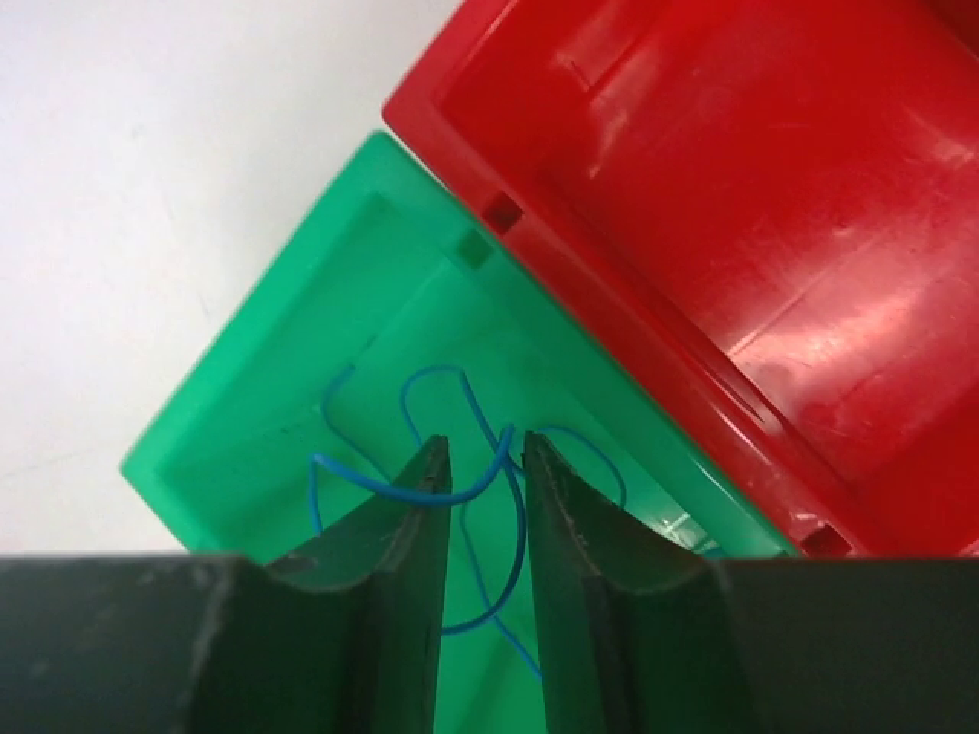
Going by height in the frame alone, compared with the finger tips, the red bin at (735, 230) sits higher.
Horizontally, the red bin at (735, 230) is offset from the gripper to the right.
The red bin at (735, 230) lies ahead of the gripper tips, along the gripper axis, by 0.06 m.
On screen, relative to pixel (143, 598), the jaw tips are higher.
